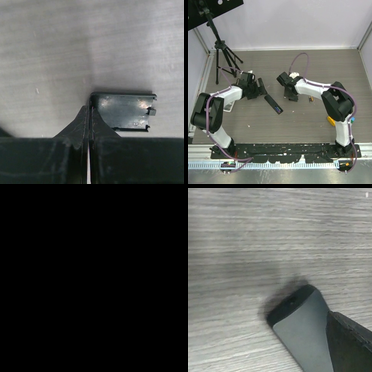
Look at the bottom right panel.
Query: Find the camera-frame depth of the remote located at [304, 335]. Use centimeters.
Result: Maybe 17.6 cm.
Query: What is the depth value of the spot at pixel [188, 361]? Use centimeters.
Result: Maybe 16.0 cm.
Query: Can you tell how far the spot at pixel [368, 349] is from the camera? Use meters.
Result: Approximately 0.093 m.
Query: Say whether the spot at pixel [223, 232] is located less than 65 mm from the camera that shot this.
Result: No.
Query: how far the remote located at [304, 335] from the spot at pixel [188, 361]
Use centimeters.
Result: Straight line: 7.2 cm.
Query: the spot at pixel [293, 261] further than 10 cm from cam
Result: Yes.
